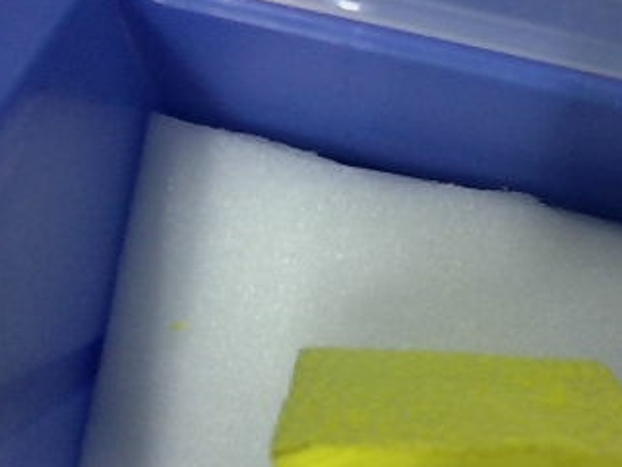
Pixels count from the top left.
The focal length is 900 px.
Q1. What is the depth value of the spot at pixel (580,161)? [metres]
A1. 0.18 metres

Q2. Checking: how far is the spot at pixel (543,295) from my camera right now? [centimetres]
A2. 20 centimetres

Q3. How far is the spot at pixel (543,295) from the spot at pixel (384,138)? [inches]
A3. 2 inches

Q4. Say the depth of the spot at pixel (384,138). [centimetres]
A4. 19 centimetres

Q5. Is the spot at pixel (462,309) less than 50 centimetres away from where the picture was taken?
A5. yes

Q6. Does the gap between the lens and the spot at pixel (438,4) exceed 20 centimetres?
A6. no

